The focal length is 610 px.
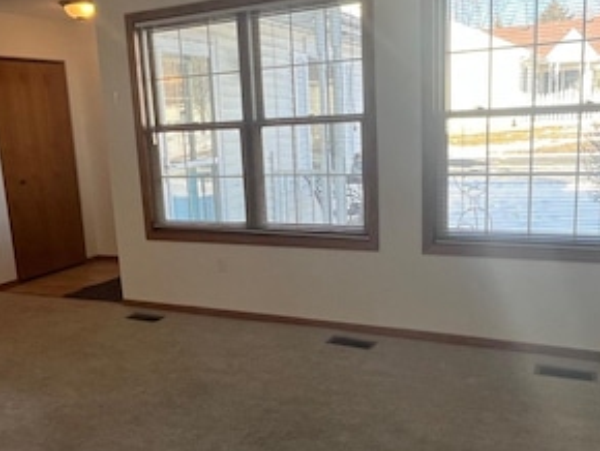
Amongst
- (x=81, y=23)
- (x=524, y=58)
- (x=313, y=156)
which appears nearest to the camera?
(x=524, y=58)

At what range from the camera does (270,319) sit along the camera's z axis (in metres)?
4.31

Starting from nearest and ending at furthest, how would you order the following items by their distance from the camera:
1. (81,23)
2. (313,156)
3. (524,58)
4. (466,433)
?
1. (466,433)
2. (524,58)
3. (313,156)
4. (81,23)

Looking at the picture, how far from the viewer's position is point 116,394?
3220 millimetres

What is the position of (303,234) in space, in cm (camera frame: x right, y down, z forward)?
(1, 7, 410)

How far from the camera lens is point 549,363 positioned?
3414mm

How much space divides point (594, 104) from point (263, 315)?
8.06 ft

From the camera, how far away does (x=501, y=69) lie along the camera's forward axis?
3.40 metres

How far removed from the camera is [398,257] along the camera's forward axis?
3817 mm

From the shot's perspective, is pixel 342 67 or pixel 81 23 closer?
pixel 342 67

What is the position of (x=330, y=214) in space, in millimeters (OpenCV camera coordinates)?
(193, -71, 4064)

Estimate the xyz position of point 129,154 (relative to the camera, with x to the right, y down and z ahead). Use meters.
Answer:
(-1.32, -0.54, 4.65)

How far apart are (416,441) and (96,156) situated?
16.8ft

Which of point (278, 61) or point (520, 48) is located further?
point (278, 61)

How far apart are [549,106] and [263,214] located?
1.94 m

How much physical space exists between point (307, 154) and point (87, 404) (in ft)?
6.73

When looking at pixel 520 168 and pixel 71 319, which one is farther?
pixel 71 319

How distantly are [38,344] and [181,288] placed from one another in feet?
3.59

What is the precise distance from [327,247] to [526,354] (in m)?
1.36

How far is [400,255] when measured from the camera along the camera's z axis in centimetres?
381

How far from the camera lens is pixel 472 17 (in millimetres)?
3452

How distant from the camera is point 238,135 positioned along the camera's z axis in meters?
4.27

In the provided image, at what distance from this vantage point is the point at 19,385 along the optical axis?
3.38 meters
